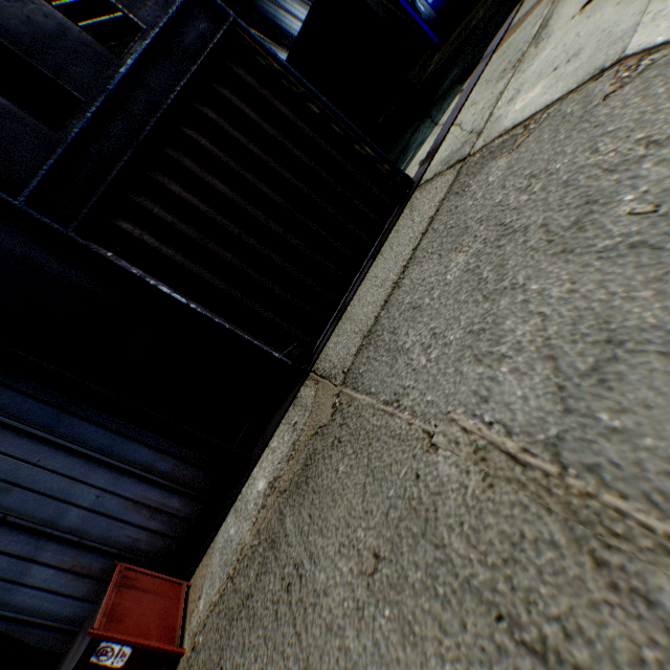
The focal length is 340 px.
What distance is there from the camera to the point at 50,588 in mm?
5324

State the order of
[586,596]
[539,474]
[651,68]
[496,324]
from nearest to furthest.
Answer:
1. [586,596]
2. [539,474]
3. [496,324]
4. [651,68]

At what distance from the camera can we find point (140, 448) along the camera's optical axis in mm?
5699

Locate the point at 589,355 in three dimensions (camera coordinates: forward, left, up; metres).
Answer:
(2.31, -1.76, -0.14)

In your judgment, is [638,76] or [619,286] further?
[638,76]

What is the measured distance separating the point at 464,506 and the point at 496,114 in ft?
20.0

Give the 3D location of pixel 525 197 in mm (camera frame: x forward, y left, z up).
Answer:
(3625, -2056, 1490)

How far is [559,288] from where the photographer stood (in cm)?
272

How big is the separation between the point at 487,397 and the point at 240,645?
3653mm

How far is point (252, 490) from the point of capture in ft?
18.2

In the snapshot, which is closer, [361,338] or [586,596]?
[586,596]

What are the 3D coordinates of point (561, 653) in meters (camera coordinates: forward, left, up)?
(1.50, -1.02, -1.43)

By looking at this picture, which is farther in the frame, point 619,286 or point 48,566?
point 48,566

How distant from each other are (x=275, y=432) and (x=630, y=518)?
5.14 meters

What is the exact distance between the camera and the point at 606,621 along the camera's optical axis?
4.74ft

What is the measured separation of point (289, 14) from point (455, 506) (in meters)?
29.2

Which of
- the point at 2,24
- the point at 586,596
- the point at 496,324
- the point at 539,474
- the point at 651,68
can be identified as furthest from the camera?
the point at 2,24

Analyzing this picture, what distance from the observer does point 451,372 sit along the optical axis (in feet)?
10.2

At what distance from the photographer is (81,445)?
540 centimetres

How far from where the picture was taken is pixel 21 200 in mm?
4832

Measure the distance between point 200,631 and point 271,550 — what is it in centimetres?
171

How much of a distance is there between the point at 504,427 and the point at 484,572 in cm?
95

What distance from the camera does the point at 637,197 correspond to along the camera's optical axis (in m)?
2.64
